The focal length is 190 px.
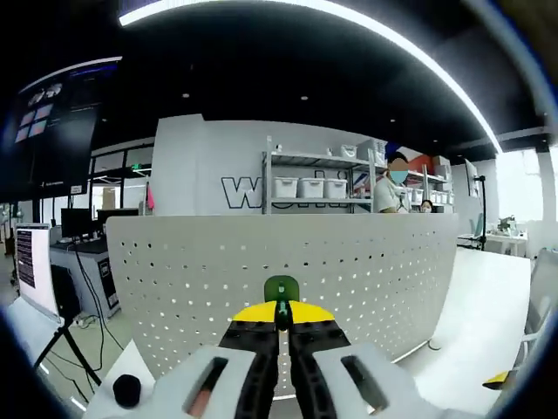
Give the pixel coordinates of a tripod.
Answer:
[80,356]

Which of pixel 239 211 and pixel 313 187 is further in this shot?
pixel 239 211

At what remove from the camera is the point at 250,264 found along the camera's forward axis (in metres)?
0.22

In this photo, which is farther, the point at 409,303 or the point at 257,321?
the point at 409,303

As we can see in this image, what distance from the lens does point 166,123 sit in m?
2.28

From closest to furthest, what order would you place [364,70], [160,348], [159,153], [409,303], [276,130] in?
[160,348], [409,303], [364,70], [159,153], [276,130]

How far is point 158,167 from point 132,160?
1261 millimetres

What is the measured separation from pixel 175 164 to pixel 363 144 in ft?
9.58

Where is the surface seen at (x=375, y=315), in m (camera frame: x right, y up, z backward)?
(0.165, -0.175, -0.257)

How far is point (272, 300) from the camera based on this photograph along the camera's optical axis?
0.372 feet

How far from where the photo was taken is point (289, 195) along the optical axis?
7.243 feet

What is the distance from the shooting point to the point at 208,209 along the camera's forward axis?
8.451ft

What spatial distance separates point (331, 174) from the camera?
304.3cm

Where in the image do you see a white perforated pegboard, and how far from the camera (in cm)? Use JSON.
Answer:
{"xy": [174, 271], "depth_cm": 20.4}

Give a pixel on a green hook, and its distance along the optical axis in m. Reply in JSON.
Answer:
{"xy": [281, 288], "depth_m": 0.117}

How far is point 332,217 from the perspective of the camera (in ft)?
0.77

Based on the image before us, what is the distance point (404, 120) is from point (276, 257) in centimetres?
361.3

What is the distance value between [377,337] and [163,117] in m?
3.45

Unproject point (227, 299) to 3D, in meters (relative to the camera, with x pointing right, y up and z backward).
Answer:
(-0.068, -0.110, -0.216)

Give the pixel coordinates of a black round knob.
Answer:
[126, 389]

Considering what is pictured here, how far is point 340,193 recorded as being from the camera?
7.884 feet
